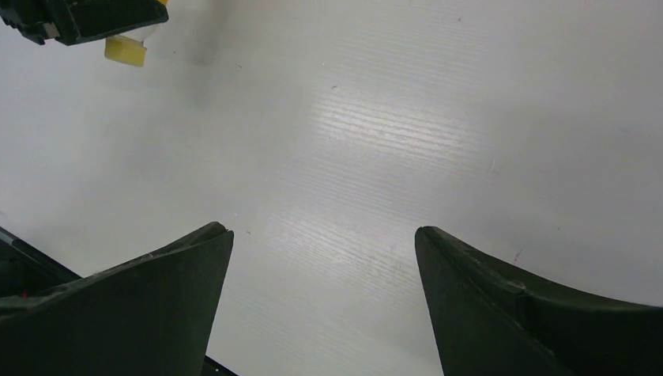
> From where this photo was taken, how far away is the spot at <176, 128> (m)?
Approx. 0.375 m
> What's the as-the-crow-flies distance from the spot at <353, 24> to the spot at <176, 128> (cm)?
Approx. 22.0 cm
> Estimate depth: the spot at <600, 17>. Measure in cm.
Approx. 24.2 cm
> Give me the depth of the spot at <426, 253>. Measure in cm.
Approx. 13.4 cm
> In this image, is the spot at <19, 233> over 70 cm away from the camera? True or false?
False
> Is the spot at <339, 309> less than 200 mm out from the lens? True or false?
False
